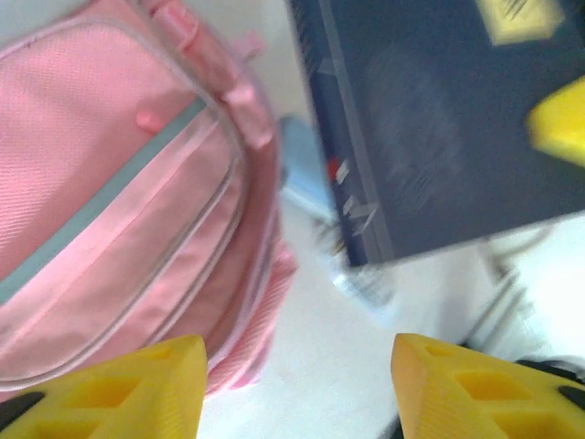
Operator: Distance the end effector must still advance to draw level with the book at x=439, y=120? (in cm) Reply in plain English.
Robot: Projected onto the approach axis, the distance from the fingertips to the book at x=439, y=120 comes to 6.5 cm.
Operator: how much to nudge the hand left or right for the book at x=439, y=120
(in cm) Reply in plain English.
Robot: The arm's lateral step to align the jaws with the book at x=439, y=120 is 5.1 cm to the right.
Operator: how much further does the gripper need to advance to be level with the bag at x=111, y=183
(in cm) Reply in plain English.
Robot: Along where the gripper points, the separation between its tips and the bag at x=111, y=183 is 13.3 cm.
Operator: Do we move right or left to line up with the bag at x=111, y=183? Reply in plain English.
Robot: Compared with the jaws, the bag at x=111, y=183 is off to the left.
